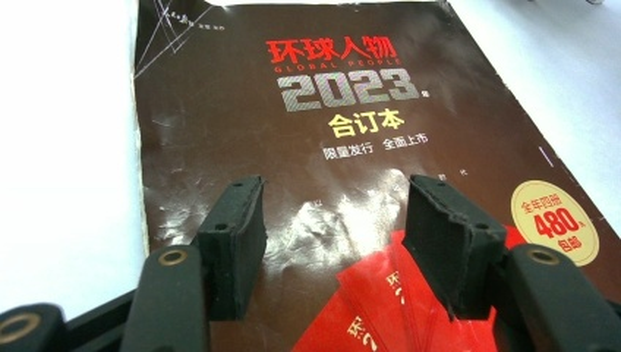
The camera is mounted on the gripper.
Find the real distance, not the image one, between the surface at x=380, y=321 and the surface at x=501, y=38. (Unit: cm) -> 23.5 cm.
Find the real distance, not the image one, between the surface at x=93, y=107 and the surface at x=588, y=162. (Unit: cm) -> 27.1 cm.
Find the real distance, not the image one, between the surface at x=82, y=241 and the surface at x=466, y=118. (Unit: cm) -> 19.2 cm.
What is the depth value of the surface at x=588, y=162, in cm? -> 19.0 cm.
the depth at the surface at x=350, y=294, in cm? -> 12.0 cm.
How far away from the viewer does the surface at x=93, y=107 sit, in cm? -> 14.5 cm.
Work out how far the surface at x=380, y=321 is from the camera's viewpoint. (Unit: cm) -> 11.6 cm.
